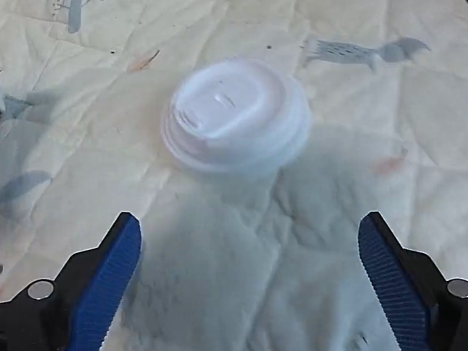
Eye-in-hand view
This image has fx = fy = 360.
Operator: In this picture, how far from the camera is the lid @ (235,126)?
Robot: approximately 20.1 centimeters
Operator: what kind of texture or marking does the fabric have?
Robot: it's a pale quilted fabric with stitched lines and scattered grey and reddish printed shapes.
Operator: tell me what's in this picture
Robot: a white plastic lid rests on a pale quilted cloth with printed shapes, with two dark and blue gripper fingers at the bottom edges.
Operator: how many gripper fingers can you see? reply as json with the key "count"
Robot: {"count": 2}
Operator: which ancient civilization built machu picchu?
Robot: the inca
